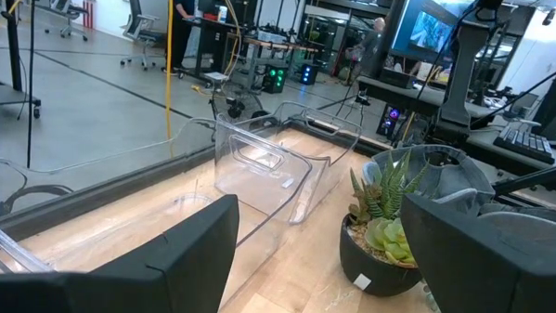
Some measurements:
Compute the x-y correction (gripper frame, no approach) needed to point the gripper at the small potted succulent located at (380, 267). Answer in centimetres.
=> 7.8 cm to the right, then 14.9 cm down.
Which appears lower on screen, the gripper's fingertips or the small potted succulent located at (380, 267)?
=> The small potted succulent located at (380, 267).
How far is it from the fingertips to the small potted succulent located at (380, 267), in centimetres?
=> Roughly 21.8 cm.
